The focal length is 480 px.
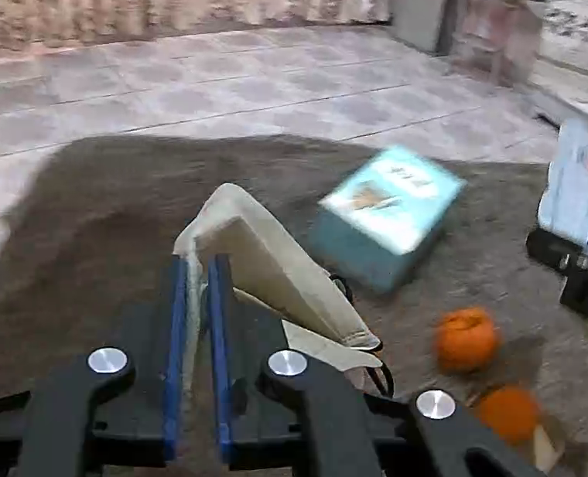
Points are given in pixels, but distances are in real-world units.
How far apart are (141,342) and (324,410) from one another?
0.037m

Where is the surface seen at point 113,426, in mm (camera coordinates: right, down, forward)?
(-26, 31, 67)

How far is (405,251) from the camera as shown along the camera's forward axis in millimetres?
312

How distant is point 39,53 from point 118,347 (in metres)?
2.258

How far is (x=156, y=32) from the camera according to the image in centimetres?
214.8

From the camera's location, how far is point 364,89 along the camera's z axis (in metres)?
2.004

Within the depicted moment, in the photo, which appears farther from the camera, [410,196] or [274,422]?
[410,196]

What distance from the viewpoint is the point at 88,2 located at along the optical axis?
6.033 feet

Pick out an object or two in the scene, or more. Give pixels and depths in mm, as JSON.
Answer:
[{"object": "brown rug", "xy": [117, 202], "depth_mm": 348}, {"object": "beige pouch", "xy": [273, 270], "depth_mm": 149}, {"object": "teal box", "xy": [384, 219], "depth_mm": 327}]

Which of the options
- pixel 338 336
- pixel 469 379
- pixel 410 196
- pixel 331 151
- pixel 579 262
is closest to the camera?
pixel 338 336

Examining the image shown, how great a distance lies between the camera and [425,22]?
2.573 meters

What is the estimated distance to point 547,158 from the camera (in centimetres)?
176.9

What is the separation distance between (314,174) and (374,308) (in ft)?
0.508

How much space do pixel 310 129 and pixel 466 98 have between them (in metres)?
0.979

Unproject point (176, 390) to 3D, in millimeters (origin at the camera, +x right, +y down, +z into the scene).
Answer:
(-19, 26, 78)

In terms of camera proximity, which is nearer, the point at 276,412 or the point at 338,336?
the point at 276,412

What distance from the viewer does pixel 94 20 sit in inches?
75.36

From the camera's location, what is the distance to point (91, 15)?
1887 mm
